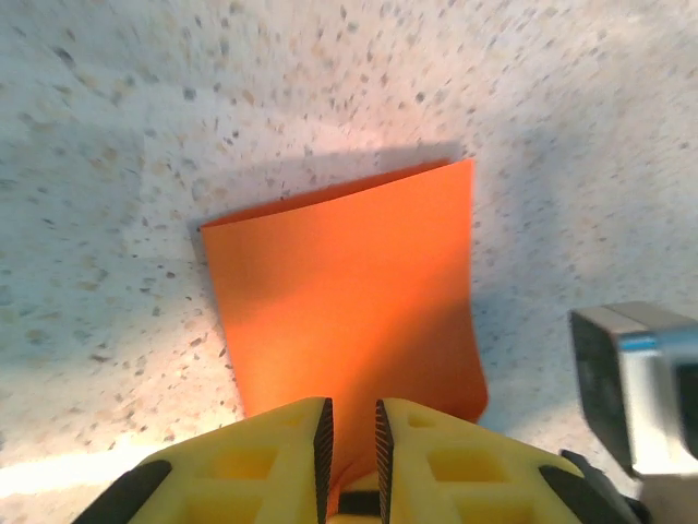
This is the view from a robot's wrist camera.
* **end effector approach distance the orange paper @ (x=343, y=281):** 4.9 centimeters
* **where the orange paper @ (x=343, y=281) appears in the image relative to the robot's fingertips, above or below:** above
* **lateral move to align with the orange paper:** left 0.4 centimeters
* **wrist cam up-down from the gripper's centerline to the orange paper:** up 0.6 centimeters
